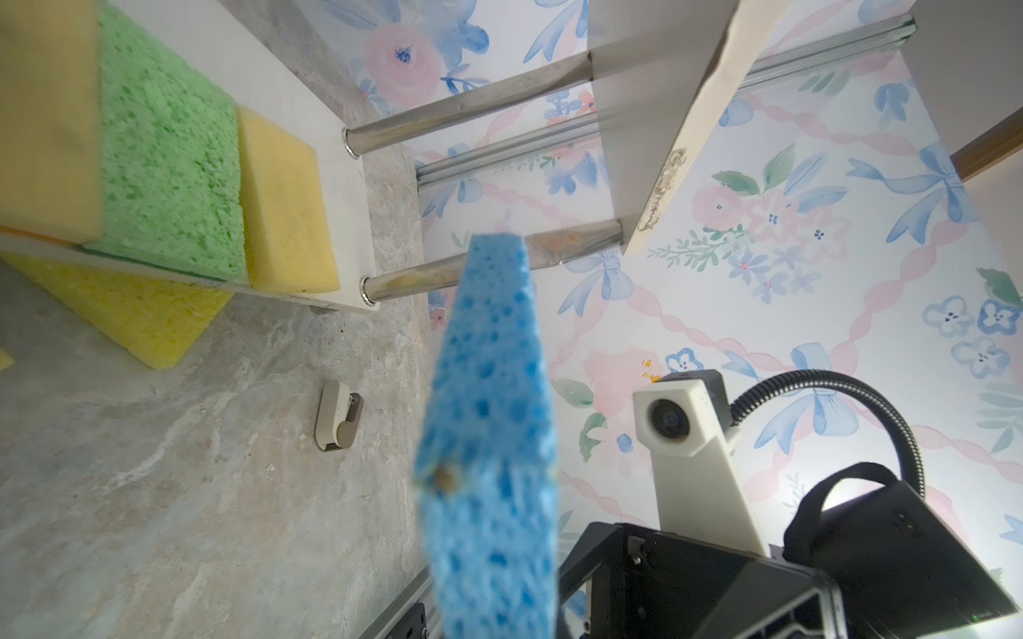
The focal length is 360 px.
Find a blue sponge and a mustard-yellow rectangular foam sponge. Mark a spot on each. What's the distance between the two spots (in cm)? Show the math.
Blue sponge: pixel (485, 529), depth ≈ 5.2 cm
Mustard-yellow rectangular foam sponge: pixel (289, 254), depth ≈ 25.8 cm
Gap in the image plane ≈ 17.0 cm
Depth gap = 25.8 − 5.2 = 20.6 cm
Straight-line distance = √(gap in the image plane² + depth gap²) = √(17.0² + 20.6²) = 26.7 cm
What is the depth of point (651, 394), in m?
0.187
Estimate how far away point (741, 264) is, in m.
0.651
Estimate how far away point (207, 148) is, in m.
0.212
